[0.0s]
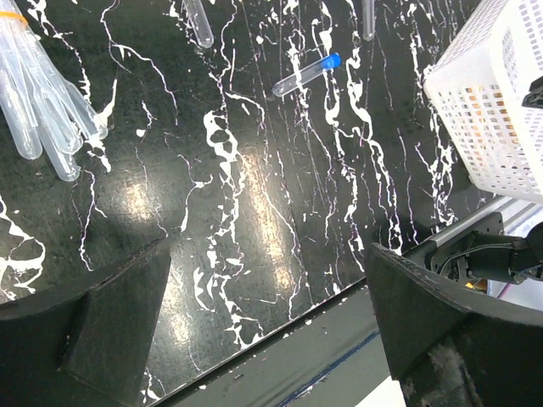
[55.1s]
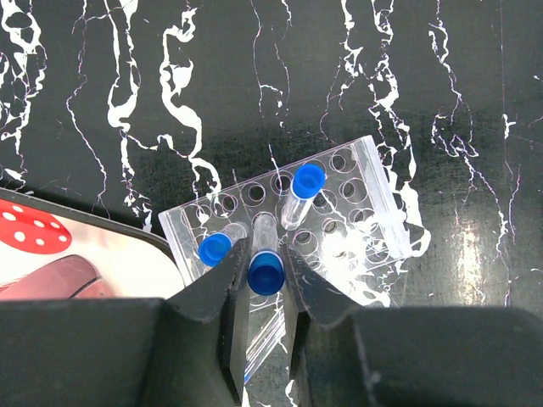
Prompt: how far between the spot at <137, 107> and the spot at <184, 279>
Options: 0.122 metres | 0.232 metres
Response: 0.122 metres

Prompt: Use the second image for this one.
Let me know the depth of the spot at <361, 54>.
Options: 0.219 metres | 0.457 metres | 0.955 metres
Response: 0.219 metres

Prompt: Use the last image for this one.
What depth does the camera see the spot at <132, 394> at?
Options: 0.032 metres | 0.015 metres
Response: 0.032 metres

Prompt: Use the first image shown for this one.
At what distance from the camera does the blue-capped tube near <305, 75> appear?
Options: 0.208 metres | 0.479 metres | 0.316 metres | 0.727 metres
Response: 0.316 metres

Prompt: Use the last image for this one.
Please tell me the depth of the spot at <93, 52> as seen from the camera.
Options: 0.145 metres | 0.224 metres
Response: 0.224 metres

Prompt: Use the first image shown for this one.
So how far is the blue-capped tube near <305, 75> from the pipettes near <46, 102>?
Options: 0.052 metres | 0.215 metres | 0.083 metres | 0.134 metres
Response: 0.215 metres

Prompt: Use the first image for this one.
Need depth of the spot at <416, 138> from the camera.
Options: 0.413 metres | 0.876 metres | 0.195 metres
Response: 0.413 metres

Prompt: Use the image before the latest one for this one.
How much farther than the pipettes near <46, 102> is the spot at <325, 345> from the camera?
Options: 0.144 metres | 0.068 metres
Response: 0.144 metres

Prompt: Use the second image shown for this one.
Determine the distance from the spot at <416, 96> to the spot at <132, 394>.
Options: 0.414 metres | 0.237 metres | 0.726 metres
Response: 0.237 metres

